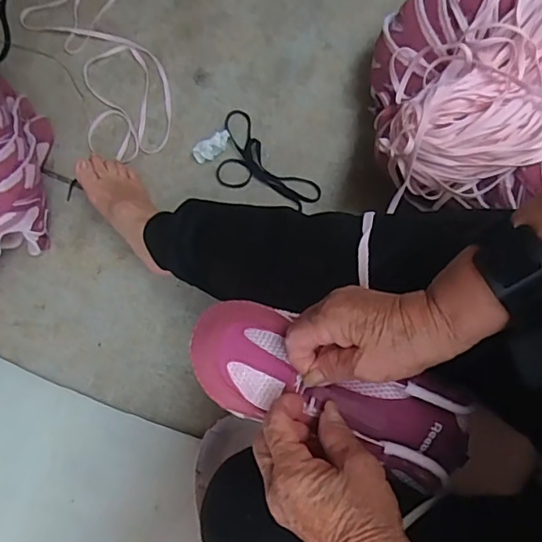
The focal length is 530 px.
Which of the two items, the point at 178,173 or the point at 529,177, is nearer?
the point at 529,177

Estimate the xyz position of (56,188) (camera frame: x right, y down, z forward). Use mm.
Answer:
(-337, -129, 837)

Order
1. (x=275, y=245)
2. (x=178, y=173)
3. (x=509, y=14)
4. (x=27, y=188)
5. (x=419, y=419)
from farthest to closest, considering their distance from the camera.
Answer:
(x=178, y=173), (x=27, y=188), (x=509, y=14), (x=275, y=245), (x=419, y=419)

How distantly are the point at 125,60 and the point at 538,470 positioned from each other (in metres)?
0.827

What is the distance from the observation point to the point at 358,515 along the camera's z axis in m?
0.295

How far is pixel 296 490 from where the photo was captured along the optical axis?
304 millimetres

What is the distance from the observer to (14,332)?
2.546ft

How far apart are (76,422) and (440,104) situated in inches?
24.71

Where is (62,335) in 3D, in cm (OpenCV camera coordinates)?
(-30.2, 9.4, 77.2)

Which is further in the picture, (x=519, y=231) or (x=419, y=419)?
(x=419, y=419)

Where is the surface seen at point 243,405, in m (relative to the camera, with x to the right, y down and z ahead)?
(-0.020, 0.100, 0.396)

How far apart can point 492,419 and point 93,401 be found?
0.541 meters

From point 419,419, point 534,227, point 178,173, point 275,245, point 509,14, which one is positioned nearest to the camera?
point 534,227

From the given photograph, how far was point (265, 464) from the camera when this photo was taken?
0.338 meters

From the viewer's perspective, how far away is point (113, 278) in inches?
31.09

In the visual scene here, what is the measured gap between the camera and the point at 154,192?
0.831 metres

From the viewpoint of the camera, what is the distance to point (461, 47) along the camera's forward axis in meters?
0.656

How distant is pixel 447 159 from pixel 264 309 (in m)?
0.313

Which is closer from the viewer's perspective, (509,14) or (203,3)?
(509,14)

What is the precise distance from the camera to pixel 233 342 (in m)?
0.385

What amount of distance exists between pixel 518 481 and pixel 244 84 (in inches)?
27.38

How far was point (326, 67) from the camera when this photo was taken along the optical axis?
866mm

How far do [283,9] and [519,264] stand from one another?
2.441 feet
